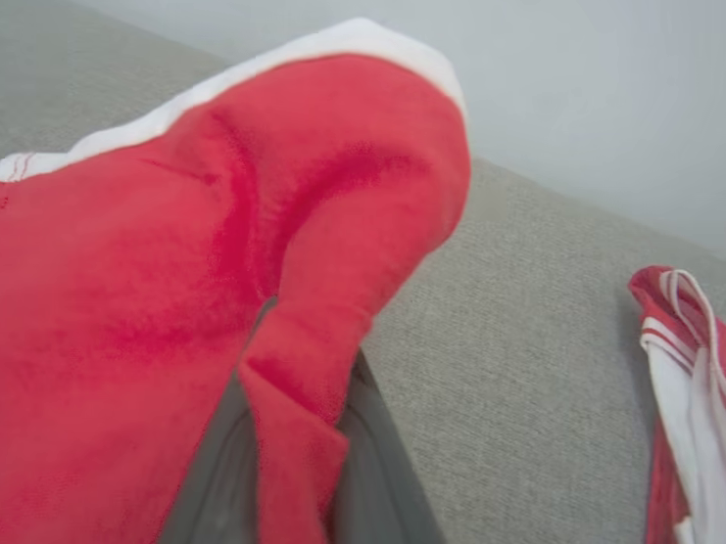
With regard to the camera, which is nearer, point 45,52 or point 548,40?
point 45,52

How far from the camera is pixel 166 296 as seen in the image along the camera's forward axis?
0.115 m

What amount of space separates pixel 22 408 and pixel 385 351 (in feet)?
0.429

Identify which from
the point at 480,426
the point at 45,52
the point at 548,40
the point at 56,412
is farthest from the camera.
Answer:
the point at 548,40

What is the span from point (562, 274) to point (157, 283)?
0.712ft

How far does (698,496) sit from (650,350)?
0.216 ft

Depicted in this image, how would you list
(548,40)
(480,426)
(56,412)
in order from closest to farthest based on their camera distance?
(56,412)
(480,426)
(548,40)

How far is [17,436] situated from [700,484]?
0.222m

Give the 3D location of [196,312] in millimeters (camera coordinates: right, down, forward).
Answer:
(-41, 10, 115)

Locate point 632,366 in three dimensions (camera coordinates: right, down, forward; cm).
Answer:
(12.7, 4.5, 23.4)

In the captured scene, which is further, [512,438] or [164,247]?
[512,438]

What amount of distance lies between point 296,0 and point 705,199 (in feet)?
1.353

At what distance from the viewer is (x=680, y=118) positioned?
0.423 m

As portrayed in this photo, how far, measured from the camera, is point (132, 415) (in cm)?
10.7

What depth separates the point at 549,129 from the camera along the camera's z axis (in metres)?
0.457

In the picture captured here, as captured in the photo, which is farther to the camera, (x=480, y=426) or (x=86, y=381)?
(x=480, y=426)

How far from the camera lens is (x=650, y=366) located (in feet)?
0.717

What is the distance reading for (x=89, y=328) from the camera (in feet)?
0.368

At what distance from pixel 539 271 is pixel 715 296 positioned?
12.2 centimetres

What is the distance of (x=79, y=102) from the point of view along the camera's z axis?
25.9cm

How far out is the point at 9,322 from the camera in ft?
0.366

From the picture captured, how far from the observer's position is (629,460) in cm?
19.8

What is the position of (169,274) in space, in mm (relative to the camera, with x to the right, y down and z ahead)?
(-48, 1, 116)
